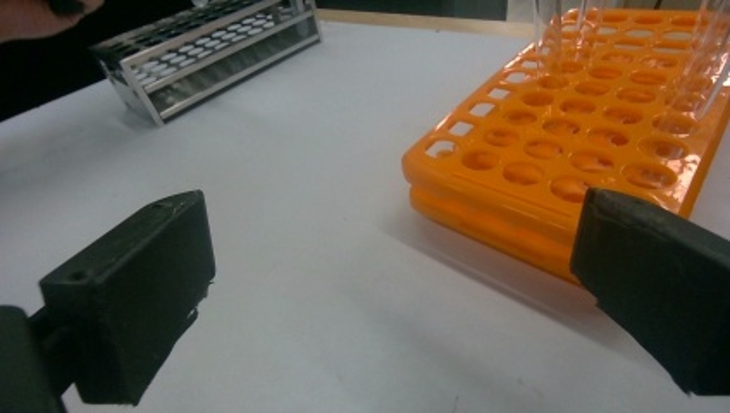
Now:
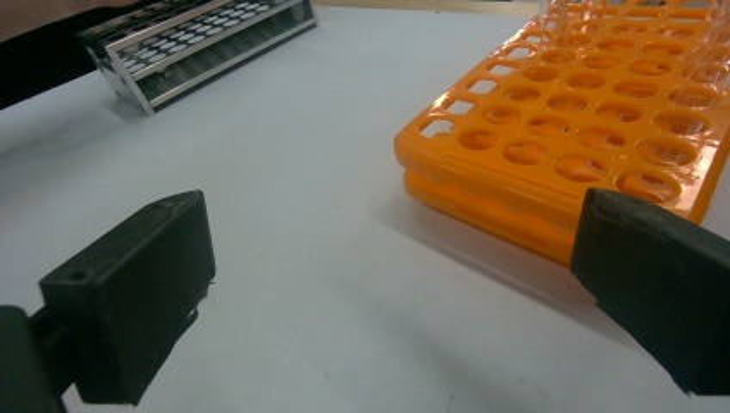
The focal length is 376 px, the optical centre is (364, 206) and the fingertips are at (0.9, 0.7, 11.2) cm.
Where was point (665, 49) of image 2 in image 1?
[650, 78]
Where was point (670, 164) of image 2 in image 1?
[654, 185]
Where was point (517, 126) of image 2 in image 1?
[515, 148]
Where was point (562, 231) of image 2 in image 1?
[557, 246]
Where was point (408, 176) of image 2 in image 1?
[414, 192]
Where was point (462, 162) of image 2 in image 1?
[465, 182]
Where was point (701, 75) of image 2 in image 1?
[682, 104]
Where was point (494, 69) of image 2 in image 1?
[493, 92]
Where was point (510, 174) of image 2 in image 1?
[509, 194]
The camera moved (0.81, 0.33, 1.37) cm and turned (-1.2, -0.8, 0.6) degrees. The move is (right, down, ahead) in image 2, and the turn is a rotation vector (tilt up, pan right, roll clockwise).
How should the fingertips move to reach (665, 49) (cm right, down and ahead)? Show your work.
In image 1: (650, 78)
Lens distortion: small
With the camera's turn undone = (650, 78) rotated by (1.2, 0.8, -0.6) degrees = (659, 65)
Disparity in y = 65 − 49 = 16 px
Pixels from centre = 65 − 206 = -141 px
Depth = (focal length × move down − pixels from centre × move ahead) / disparity = (376 × 0.33 − (-141) × 1.37) / 16 = (124.08 − (-193.17)) / 16 = 317.25 / 16 = 19.8 cm
Right of the camera ≈ 16.0 cm
Down from the camera ≈ -8.4 cm
Offset = (right, down, depth) − fingertips = (16.0, -8.4, 19.8) − (0.9, 0.7, 11.2) = (15.1, -9.1, 8.6) cm
Between the fingers? no
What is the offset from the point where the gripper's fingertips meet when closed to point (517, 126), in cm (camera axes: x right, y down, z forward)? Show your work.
In image 1: (515, 148)
Lens distortion: small
With the camera's turn undone = (515, 148) rotated by (1.2, 0.8, -0.6) degrees = (521, 138)
Disparity in y = 138 − 126 = 12 px
Pixels from centre = 138 − 206 = -68 px
Depth = (focal length × move down − pixels from centre × move ahead) / disparity = (376 × 0.33 − (-68) × 1.37) / 12 = (124.08 − (-93.16)) / 12 = 217.24 / 12 = 18.1 cm
Right of the camera = (x − centre x) × depth / focal length = (517 − 364) × 18.1 / 376 = 7.4 cm
Down from the camera = (y − centre y) × depth / focal length = (126 − 206) × 18.1 / 376 = -3.9 cm
Offset = (right, down, depth) − fingertips = (7.4, -3.9, 18.1) − (0.9, 0.7, 11.2) = (6.5, -4.6, 6.9) cm
Between the fingers? no
